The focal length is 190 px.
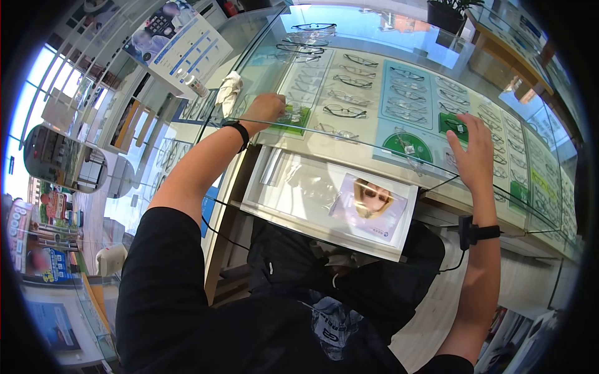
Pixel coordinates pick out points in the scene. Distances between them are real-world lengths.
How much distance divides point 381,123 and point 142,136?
273.8cm

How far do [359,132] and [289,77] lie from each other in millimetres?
346

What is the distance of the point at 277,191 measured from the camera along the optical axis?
2.057 feet

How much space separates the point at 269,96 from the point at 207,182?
300mm

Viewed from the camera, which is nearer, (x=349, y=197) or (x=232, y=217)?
(x=349, y=197)

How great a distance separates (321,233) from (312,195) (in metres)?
0.127

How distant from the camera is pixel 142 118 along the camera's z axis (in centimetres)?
179.7

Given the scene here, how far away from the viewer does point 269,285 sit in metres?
0.515

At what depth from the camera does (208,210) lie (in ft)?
1.997

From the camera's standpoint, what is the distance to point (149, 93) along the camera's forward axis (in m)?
1.402

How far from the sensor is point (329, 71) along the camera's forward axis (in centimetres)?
59.8

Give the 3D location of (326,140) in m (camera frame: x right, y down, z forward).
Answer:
(0.085, -0.154, 0.552)

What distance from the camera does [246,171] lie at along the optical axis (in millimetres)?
614

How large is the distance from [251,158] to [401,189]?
0.491 meters

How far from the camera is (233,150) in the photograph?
0.371m

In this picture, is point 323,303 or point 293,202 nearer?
point 323,303

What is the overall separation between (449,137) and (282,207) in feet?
1.658

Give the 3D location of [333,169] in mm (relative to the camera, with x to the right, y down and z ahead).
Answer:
(112, -72, 598)

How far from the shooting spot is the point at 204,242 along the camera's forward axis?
0.592m

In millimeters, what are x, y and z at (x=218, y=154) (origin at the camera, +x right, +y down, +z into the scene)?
(-146, -70, 325)
